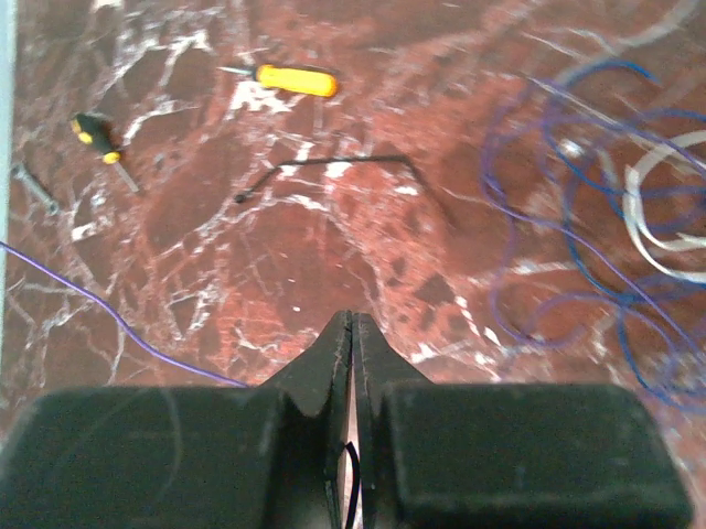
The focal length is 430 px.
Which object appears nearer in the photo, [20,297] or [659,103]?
[659,103]

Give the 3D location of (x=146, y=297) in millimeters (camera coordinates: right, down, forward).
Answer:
(-228, 32, 467)

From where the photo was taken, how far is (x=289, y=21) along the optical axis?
1.268 feet

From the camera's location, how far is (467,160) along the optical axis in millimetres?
301

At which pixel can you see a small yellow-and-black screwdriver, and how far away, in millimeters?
(94, 126), 505 millimeters

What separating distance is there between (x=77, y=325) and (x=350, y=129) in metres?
0.426

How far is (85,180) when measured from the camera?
53.6 centimetres

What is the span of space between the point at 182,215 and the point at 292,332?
0.597ft

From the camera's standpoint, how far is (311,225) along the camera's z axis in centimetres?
36.4

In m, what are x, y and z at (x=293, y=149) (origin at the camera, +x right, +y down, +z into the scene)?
(-0.054, -0.103, 0.377)

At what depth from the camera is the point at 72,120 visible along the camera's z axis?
0.558 meters

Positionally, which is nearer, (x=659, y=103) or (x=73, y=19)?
(x=659, y=103)

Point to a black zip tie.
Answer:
(375,159)

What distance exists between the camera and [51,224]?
0.572 meters

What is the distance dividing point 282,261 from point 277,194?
0.060 metres

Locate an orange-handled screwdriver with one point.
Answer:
[292, 81]

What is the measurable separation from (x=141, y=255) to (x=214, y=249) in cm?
11.3

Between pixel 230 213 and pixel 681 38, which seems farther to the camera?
pixel 230 213

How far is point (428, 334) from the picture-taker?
30.9 cm

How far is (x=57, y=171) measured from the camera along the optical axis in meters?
0.570
